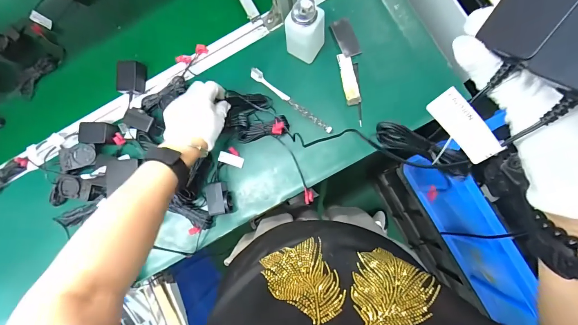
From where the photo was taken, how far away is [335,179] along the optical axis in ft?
4.183

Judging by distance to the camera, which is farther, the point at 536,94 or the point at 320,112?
the point at 320,112

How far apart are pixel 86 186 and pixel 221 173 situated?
9.79 inches

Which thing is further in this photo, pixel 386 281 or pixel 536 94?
pixel 386 281

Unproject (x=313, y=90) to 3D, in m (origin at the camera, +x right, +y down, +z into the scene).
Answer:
(0.045, -0.133, 0.547)

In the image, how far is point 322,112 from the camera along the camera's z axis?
54.6cm

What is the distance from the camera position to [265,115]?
0.557 metres

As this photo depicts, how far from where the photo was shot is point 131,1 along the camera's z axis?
24.08 inches

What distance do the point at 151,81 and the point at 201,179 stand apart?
220 millimetres

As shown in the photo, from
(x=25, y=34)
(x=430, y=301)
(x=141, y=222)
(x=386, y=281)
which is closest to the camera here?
(x=430, y=301)

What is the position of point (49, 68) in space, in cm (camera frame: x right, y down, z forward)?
(-47.3, -18.6, 59.0)

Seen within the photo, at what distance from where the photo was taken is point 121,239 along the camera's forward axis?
1.063 ft

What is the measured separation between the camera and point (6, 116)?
60.0 cm

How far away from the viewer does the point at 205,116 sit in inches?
17.28

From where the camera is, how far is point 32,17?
0.585 metres

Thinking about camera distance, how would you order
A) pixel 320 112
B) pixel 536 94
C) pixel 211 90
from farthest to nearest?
1. pixel 320 112
2. pixel 211 90
3. pixel 536 94

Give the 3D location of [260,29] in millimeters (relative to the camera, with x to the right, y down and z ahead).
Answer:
(-53, -254, 568)

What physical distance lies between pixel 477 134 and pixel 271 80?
1.411 feet

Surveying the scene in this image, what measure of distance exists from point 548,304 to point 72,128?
75.4 cm

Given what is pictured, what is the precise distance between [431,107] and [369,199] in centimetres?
115.6

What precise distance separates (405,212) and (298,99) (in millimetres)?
655

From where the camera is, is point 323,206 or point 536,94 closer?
point 536,94

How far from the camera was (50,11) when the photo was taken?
0.612 metres
